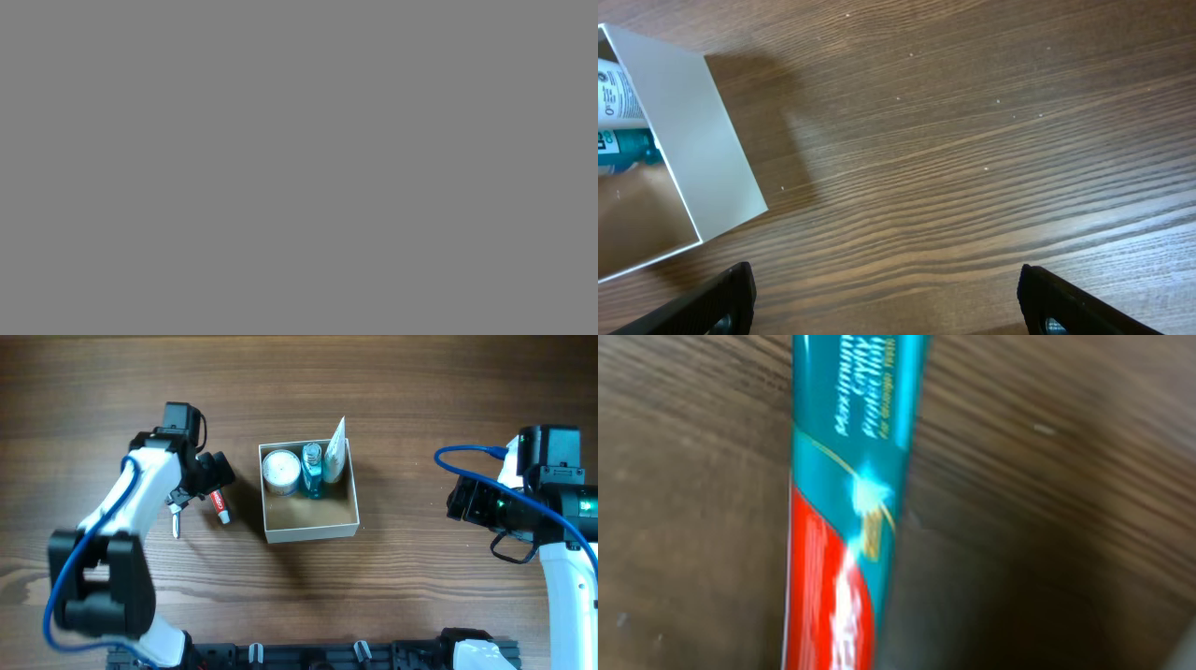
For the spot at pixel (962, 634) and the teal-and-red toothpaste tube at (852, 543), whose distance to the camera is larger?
spot at pixel (962, 634)

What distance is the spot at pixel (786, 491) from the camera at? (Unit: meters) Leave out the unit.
0.143

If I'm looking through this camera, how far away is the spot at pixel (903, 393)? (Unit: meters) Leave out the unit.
0.127

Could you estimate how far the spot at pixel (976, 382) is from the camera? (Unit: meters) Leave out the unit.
0.147

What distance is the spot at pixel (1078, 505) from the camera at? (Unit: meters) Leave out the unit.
0.165

